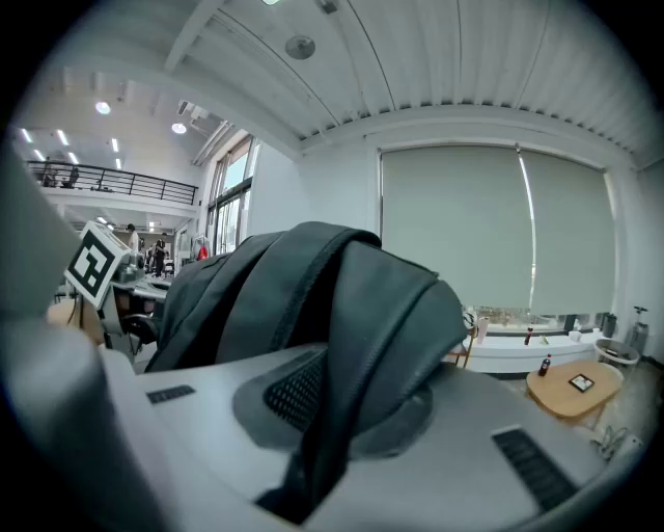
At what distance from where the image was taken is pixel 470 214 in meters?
1.241

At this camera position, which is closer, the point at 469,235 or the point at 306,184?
the point at 469,235

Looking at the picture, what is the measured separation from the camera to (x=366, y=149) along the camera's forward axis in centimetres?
158.5

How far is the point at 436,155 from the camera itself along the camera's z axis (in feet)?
4.426

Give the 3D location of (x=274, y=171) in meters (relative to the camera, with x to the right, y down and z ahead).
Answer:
(-1.064, -1.633, 2.375)

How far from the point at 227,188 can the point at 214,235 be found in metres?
1.600

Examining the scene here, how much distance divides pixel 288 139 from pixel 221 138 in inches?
179.54

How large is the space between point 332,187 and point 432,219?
120.6 centimetres

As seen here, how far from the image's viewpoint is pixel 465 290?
4.272 feet

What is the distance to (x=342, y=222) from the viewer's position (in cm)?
175.7

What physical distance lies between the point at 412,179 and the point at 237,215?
3.908m

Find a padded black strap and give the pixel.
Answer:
(359, 333)

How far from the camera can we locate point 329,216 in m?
1.839

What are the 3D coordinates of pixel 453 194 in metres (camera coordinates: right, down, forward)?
(1.215, -0.736, 1.310)

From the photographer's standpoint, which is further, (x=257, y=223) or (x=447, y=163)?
(x=257, y=223)

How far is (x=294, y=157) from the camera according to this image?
2.010m

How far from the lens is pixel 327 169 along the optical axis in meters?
1.846
